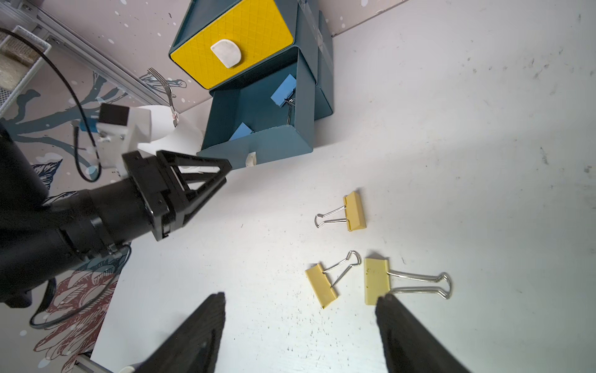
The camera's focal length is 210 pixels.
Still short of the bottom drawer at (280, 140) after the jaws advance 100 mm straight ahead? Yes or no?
yes
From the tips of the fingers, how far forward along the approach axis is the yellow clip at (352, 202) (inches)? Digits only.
8
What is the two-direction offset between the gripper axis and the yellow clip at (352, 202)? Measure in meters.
right: 0.08, down: 0.08
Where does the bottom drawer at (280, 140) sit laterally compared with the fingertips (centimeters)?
left: 3
